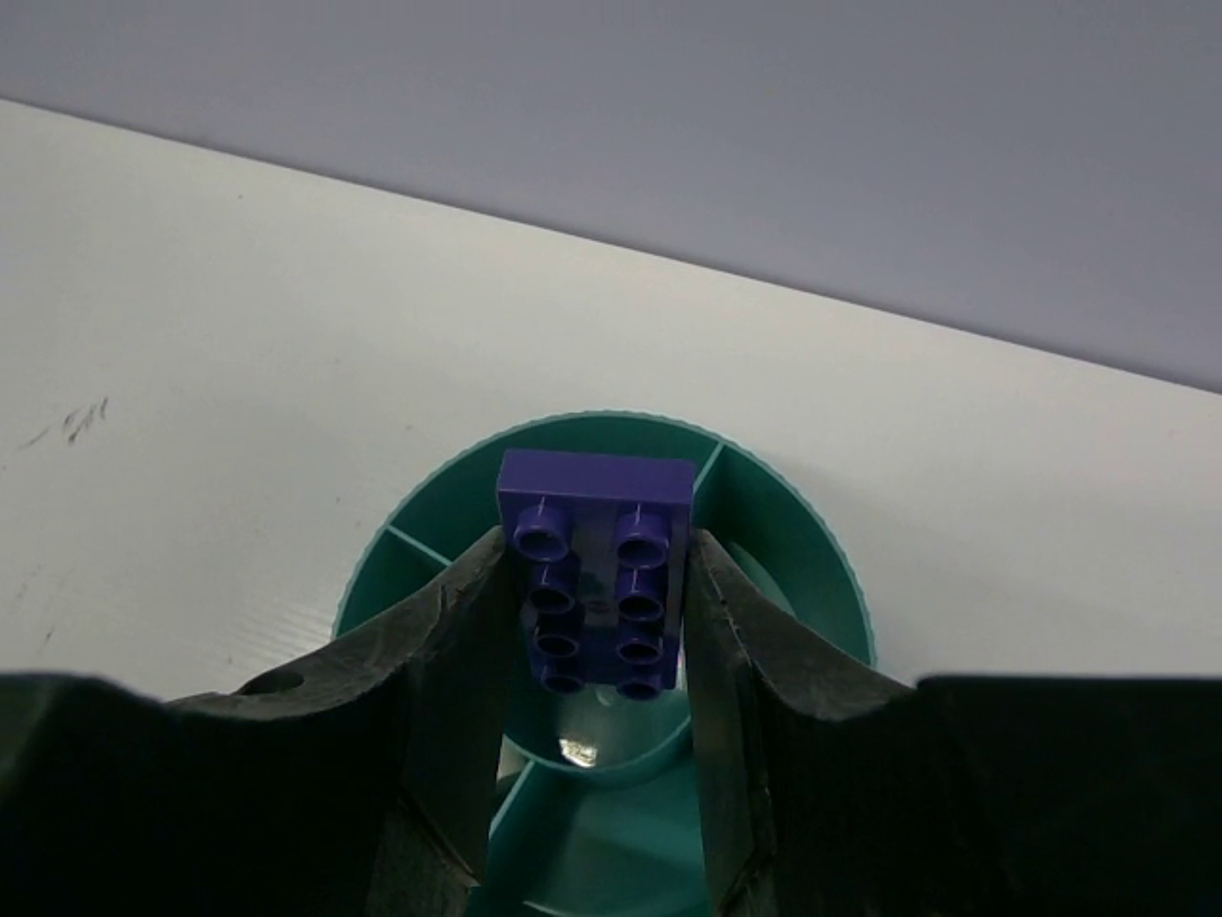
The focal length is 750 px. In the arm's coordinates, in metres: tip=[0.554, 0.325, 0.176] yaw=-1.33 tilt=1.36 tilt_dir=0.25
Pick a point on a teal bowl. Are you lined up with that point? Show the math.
Teal bowl: at (812, 539)
Spot straight below the gripper: (599, 546)
Gap right in the picture ≈ 0.055 m
Gap up in the picture ≈ 0.027 m
Picture right, in the arm's axes = (cos(yaw), sin(yaw)) = (cos(-1.33), sin(-1.33)) = (0.238, -0.971)
Picture up, in the arm's axes = (-sin(yaw), cos(yaw)) = (0.971, 0.238)
Move = gap right × picture right + gap up × picture up = 0.055 × (0.238, -0.971) + 0.027 × (0.971, 0.238) = (0.039, -0.047) m
Goal = tip + move = (0.554, 0.325) + (0.039, -0.047) = (0.593, 0.278) m
Distance to move = √(0.039² + (-0.047)²) = 0.061 m
Lined up (within 0.02 m)? 0.061 ≥ 0.02, so no
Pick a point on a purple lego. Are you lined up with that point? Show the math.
Purple lego: at (598, 558)
Spot straight below the gripper: (599, 546)
Gap right in the picture ≈ 0.002 m
Gap up in the picture ≈ -0.011 m
Picture right, in the arm's axes = (cos(yaw), sin(yaw)) = (cos(-1.33), sin(-1.33)) = (0.238, -0.971)
Picture up, in the arm's axes = (-sin(yaw), cos(yaw)) = (0.971, 0.238)
Move = gap right × picture right + gap up × picture up = 0.002 × (0.238, -0.971) + (-0.011) × (0.971, 0.238) = (-0.010, -0.005) m
Goal = tip + move = (0.554, 0.325) + (-0.010, -0.005) = (0.544, 0.320) m
Distance to move = √((-0.010)² + (-0.005)²) = 0.011 m
Lined up (within 0.02 m)? 0.011 < 0.02, so yes
